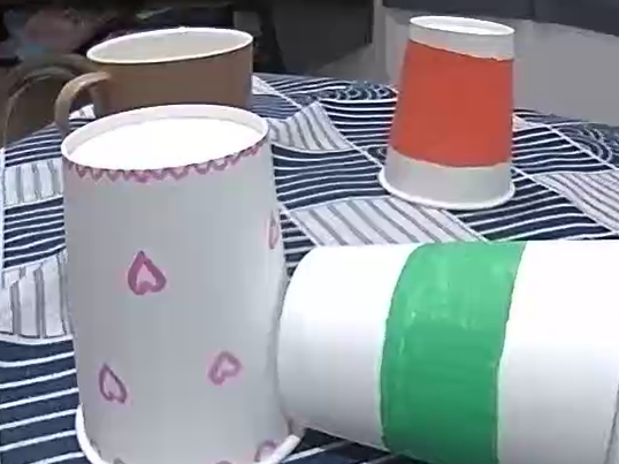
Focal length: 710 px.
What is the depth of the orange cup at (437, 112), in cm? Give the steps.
Physical size ≈ 6.0 cm
Edges: (393, 112), (512, 114)
Size in the image = sqrt((512 - 393)^2 + (114 - 112)^2) = 119 px
Distance from the camera = focal length * physical size / size in the image = 710 * 6.0 / 119 = 35.8 cm
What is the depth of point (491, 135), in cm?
34.4
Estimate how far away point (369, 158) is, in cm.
41.3
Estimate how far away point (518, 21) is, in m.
0.950
